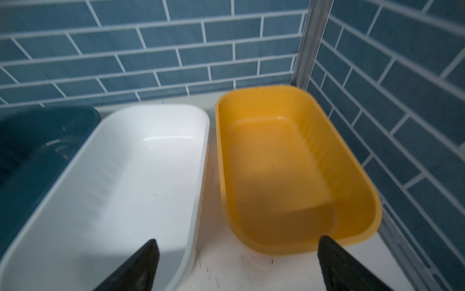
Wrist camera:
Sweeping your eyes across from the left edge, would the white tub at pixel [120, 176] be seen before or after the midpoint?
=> before
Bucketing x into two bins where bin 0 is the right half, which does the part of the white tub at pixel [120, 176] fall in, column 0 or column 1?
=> column 1
